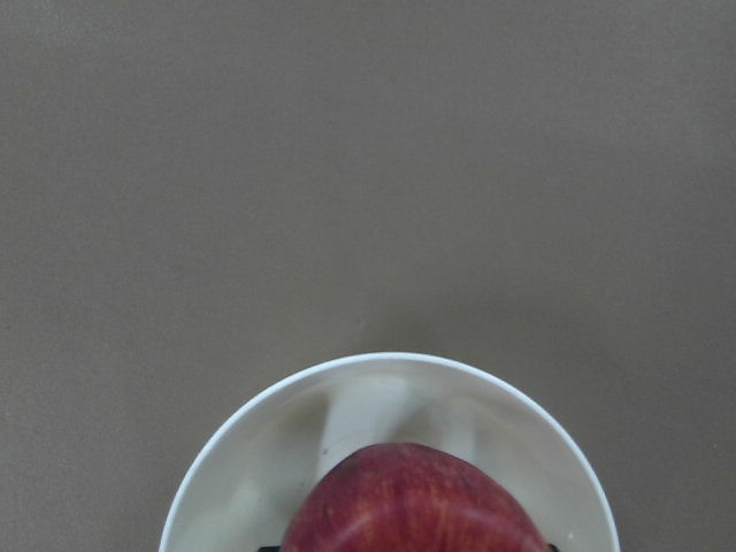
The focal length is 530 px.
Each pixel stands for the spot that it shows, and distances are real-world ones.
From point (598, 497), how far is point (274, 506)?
3.99 inches

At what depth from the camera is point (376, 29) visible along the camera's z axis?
19.7 cm

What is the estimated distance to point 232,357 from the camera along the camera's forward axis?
0.190 metres

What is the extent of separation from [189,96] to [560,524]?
19.4 centimetres

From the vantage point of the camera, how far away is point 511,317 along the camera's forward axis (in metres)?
0.193

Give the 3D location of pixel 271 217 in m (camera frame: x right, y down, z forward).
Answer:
(-0.035, -0.022, 0.193)

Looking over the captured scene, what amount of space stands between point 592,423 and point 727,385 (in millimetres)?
52

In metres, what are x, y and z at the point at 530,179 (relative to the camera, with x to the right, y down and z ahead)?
(0.060, -0.036, 0.196)

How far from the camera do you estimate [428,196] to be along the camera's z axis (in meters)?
0.194

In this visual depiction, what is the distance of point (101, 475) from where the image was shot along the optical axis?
187mm

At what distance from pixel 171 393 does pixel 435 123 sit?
136 millimetres

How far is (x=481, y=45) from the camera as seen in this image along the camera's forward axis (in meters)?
0.198

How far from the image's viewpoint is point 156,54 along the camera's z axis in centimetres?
19.5

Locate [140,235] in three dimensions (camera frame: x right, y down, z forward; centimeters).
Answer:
(-8.2, -1.6, 19.2)

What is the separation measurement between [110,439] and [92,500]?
22 millimetres

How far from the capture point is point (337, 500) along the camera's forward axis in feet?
0.424

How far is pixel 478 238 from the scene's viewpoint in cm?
19.4

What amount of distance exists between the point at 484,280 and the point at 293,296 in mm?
69
